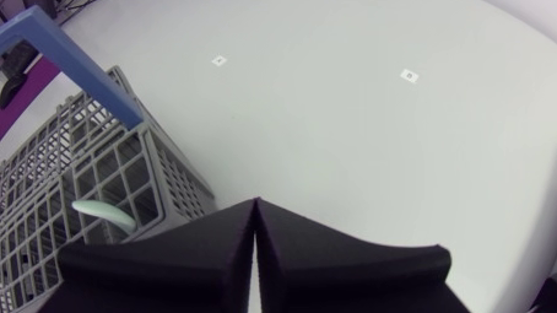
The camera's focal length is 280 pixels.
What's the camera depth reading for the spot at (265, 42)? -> about 34.3 centimeters
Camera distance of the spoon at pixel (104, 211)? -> about 11.4 centimeters
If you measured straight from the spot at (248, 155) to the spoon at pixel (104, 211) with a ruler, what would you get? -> about 16.1 centimeters
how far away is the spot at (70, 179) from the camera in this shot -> about 13.3 centimeters
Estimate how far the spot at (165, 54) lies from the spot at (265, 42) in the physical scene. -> about 16.2 centimeters
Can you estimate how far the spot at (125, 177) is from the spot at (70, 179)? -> about 4.7 centimeters
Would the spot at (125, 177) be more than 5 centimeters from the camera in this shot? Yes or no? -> yes
